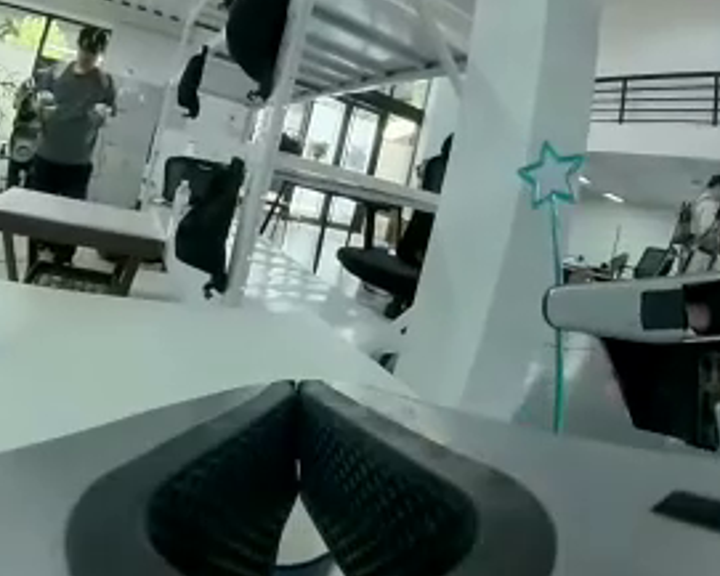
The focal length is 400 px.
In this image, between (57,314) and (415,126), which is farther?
(415,126)

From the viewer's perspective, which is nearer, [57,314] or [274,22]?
[57,314]

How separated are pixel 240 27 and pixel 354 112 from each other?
4384 mm

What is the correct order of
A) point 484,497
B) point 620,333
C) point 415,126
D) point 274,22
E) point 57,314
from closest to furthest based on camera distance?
point 484,497 < point 620,333 < point 57,314 < point 274,22 < point 415,126

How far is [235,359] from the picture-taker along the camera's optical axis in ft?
1.555

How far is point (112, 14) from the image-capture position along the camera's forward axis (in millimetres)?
3558

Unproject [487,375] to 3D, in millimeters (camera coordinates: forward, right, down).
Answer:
(933, 289, 203)

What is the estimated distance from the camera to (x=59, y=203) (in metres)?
1.431

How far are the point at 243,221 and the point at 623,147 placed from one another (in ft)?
23.743

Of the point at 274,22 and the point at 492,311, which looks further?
the point at 492,311

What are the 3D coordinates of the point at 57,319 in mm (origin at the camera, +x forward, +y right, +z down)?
(398, -349, 54)

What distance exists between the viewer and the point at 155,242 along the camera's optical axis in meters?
1.381

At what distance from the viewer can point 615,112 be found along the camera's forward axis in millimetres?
5992

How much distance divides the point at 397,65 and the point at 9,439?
146.5 centimetres

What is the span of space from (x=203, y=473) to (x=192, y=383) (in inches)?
13.68

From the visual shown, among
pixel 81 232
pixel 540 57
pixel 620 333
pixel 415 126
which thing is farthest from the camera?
pixel 415 126

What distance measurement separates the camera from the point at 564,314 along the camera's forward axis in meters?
0.219

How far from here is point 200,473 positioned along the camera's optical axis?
0.076m

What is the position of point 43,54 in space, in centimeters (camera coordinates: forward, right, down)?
(333.8, -378.9, -267.1)

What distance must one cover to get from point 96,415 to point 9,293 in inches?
10.84

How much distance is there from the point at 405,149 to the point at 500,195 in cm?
439.9

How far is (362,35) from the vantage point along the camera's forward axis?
3.556 ft

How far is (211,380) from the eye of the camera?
1.345 ft
